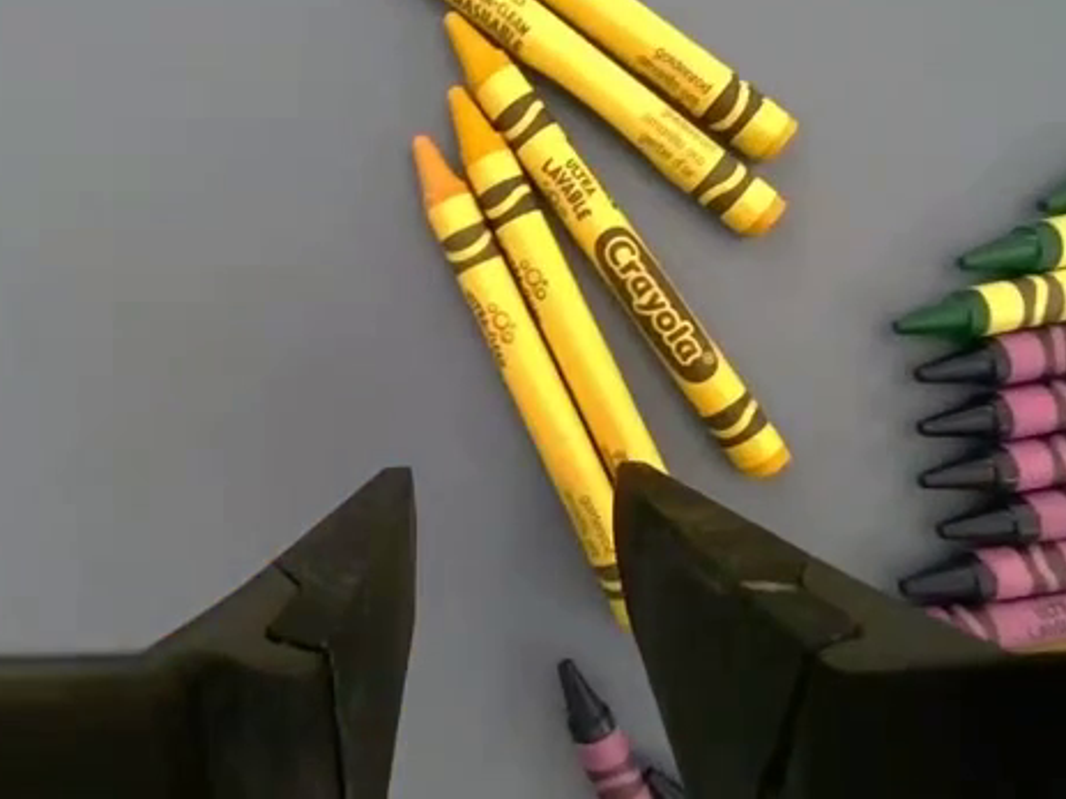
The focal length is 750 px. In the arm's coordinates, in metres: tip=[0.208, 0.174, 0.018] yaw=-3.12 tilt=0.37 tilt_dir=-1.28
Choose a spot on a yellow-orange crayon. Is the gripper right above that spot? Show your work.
Yellow-orange crayon: at (572, 463)
Spot straight below the gripper: (516, 488)
Error right in the image: about 0.009 m
Error up in the image: about 0.005 m
Image right, in the arm's axes = (cos(yaw), sin(yaw)) = (cos(-3.12), sin(-3.12)) = (-1.000, -0.022)
Image up, in the arm's axes = (-sin(yaw), cos(yaw)) = (0.022, -1.000)
Move = error right * image right + error up * image up = 0.009 * (-1.000, -0.022) + 0.005 * (0.022, -1.000) = (-0.009, -0.005) m
New position = tip + move = (0.208, 0.174) + (-0.009, -0.005) = (0.199, 0.169) m
Distance to move = sqrt((-0.009)^2 + (-0.005)^2) = 0.010 m
Lined up (within 0.02 m)? 0.010 < 0.02, so yes
